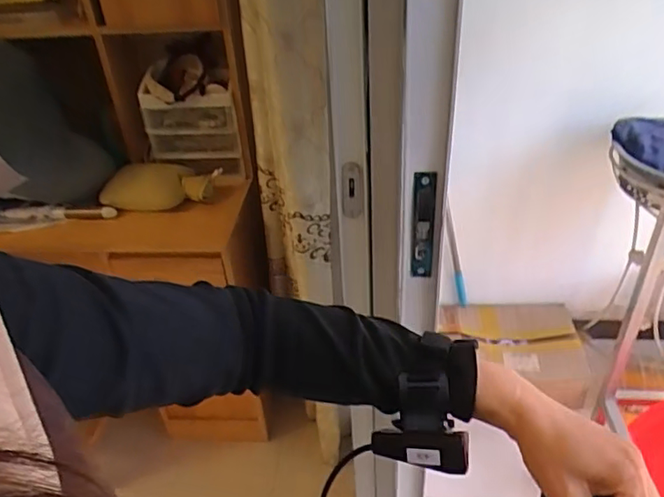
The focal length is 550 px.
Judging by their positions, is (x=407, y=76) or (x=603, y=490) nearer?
(x=603, y=490)

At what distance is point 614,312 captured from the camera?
67.39 inches

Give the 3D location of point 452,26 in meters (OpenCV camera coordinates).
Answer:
(0.162, -0.299, 0.741)

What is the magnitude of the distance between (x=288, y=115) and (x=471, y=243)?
867 mm

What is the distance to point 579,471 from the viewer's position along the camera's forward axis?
0.356 meters

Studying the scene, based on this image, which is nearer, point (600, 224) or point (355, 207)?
point (355, 207)

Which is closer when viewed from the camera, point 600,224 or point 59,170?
point 59,170

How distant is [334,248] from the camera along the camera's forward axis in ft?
3.800

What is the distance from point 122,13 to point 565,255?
133.2cm

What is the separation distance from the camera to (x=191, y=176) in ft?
4.234

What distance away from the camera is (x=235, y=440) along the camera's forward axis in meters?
1.566

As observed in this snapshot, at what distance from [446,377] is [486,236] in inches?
52.77

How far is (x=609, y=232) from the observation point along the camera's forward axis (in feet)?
4.712

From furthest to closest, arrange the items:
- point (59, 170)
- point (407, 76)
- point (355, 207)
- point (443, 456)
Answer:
1. point (59, 170)
2. point (407, 76)
3. point (355, 207)
4. point (443, 456)

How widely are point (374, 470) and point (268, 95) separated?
36.22 inches

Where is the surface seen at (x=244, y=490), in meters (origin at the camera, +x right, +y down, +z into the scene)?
(-0.239, 0.661, 1.505)

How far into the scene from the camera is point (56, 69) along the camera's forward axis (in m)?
1.304

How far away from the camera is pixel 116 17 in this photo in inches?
53.14

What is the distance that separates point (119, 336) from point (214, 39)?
1041 millimetres

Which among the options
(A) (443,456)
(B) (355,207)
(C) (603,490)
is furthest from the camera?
(B) (355,207)

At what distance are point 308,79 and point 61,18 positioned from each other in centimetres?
63.3

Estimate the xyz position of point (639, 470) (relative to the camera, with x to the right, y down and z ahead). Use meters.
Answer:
(0.197, 0.143, 0.354)

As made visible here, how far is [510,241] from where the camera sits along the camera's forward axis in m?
1.631
